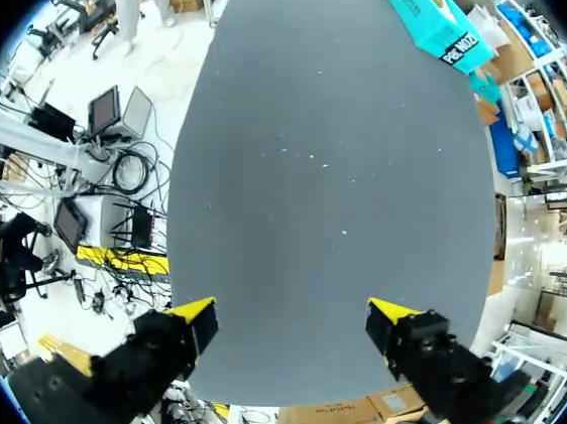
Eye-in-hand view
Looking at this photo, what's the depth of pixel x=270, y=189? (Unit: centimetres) 28.1 cm.
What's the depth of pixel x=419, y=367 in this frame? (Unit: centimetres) 5.0 cm.
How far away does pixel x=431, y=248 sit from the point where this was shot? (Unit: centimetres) 30.2 cm.
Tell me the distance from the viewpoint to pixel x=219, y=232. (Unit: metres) 0.272 m.
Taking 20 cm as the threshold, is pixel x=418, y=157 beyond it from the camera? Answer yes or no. Yes.
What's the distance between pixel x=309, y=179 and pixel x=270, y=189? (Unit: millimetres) 54 mm.
